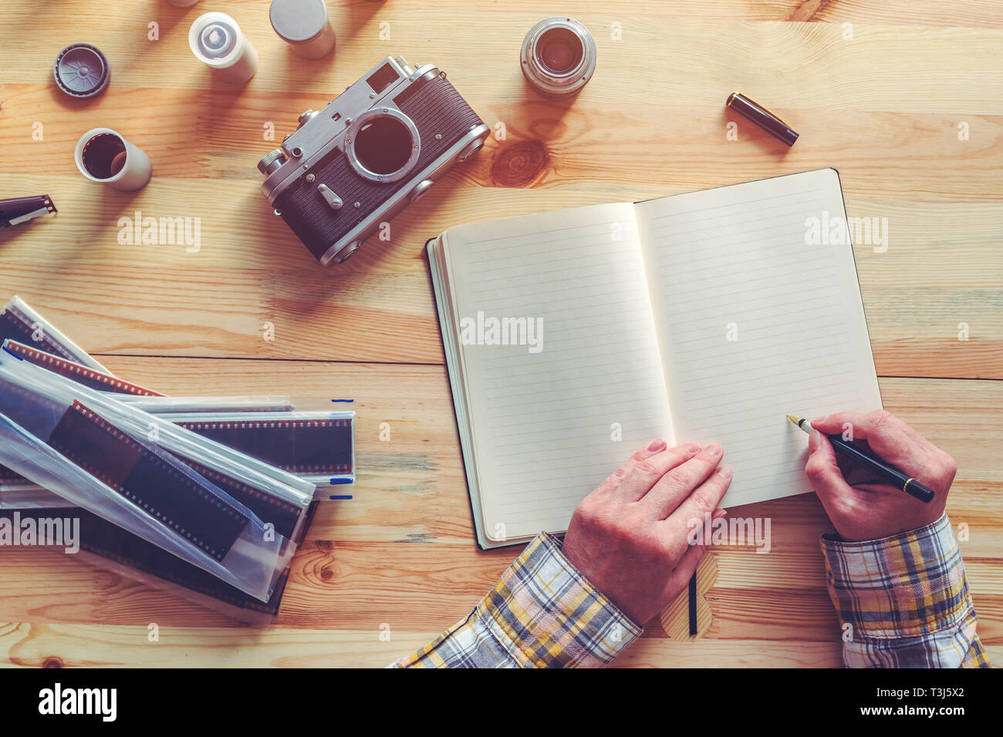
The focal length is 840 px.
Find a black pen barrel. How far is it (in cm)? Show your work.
Pixel: (881, 469)
Edges: (828, 436), (932, 499)
Size in the image = √((932 - 828)² + (499 - 436)²) = 122 px
Actual size ≈ 7.4 cm
Distance from the camera = focal length · actual size / size in the image = 840 · 7.4 / 122 = 51.0 cm
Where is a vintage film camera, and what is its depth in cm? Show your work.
Pixel: (368, 156)
Edges: (284, 219), (454, 90)
Size in the image = √((454 - 284)² + (219 - 90)²) = 213 px
Actual size ≈ 13.2 cm
Distance from the camera = focal length · actual size / size in the image = 840 · 13.2 / 213 = 52.1 cm
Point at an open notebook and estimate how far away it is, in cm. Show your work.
Pixel: (648, 341)
Edges: (455, 393), (856, 285)
Size in the image = √((856 - 455)² + (393 - 285)²) = 415 px
Actual size ≈ 26.9 cm
Distance from the camera = focal length · actual size / size in the image = 840 · 26.9 / 415 = 54.4 cm
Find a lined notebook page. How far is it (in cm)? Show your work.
Pixel: (756, 323)
Edges: (738, 184), (778, 494)
Size in the image = √((778 - 738)² + (494 - 184)²) = 313 px
Actual size ≈ 20.3 cm
Distance from the camera = focal length · actual size / size in the image = 840 · 20.3 / 313 = 54.5 cm
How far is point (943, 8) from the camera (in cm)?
56.3
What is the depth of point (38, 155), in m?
0.549
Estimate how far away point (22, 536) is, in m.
0.534
